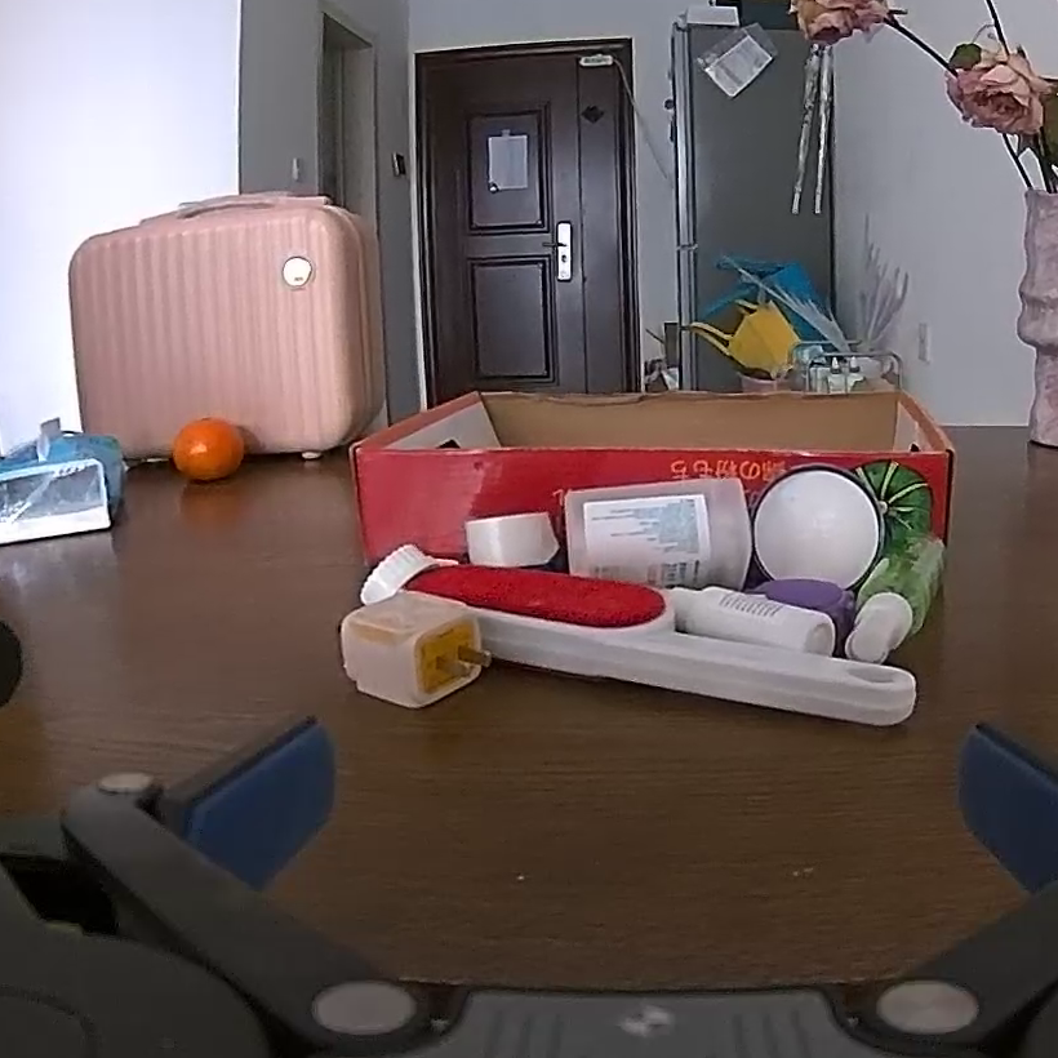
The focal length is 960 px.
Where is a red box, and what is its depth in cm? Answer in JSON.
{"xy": [478, 457], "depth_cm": 50.6}
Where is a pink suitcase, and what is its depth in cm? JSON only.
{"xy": [241, 311], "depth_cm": 81.1}
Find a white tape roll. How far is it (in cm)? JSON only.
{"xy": [520, 538], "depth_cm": 47.0}
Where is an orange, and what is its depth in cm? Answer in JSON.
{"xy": [212, 445], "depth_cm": 76.5}
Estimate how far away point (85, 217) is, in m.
2.774
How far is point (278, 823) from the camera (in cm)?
10.9
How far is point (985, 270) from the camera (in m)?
1.746
